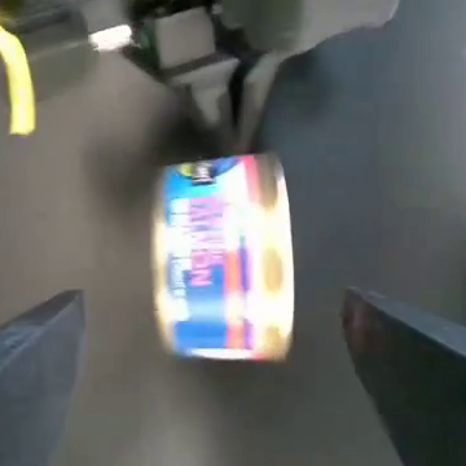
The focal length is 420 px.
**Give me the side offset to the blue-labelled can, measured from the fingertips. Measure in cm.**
0.7 cm right or so.

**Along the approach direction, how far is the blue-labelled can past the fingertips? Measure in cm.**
4.4 cm more.

